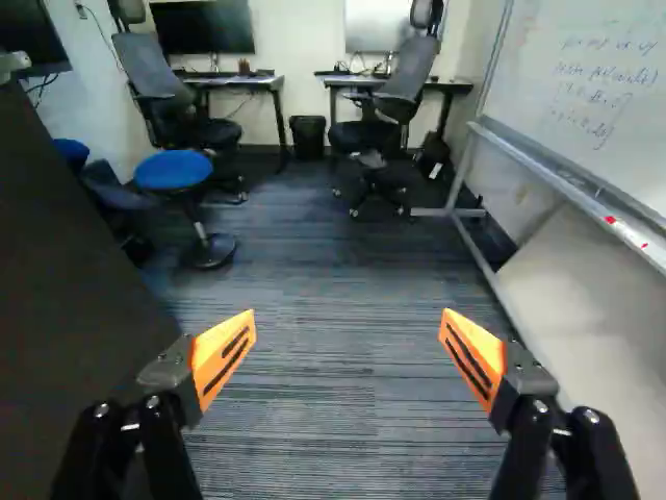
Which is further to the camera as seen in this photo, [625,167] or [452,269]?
[452,269]

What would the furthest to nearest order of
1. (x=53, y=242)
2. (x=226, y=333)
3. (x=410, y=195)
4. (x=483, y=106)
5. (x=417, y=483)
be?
(x=410, y=195)
(x=483, y=106)
(x=417, y=483)
(x=53, y=242)
(x=226, y=333)

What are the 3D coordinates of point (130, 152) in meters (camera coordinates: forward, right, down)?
(2.115, -1.816, -0.926)

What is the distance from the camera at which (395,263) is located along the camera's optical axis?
1.500 metres

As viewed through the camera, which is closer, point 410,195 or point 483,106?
point 483,106

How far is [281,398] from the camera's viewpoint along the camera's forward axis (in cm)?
93.1

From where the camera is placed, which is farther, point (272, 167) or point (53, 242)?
point (272, 167)

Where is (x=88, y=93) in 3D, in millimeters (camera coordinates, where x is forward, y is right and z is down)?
(1712, -1803, -1192)

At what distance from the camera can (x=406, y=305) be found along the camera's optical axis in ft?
4.146

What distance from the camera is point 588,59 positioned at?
74.0cm

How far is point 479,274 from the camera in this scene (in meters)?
1.438

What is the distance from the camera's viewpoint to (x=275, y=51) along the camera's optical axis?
2282 mm

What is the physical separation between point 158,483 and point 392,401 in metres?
1.000

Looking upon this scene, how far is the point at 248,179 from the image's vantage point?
92.52 inches

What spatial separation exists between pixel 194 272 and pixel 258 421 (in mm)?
910

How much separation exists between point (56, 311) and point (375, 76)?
8.628ft

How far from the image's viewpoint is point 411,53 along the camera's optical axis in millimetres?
1550

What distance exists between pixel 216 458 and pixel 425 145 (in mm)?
2841

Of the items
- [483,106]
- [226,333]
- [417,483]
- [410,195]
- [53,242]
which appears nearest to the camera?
[226,333]

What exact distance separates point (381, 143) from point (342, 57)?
4.480ft

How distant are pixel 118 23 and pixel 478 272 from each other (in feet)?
8.518

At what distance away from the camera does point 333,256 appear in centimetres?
153.6

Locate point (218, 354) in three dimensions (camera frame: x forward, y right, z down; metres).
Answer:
(0.140, -0.070, 0.053)
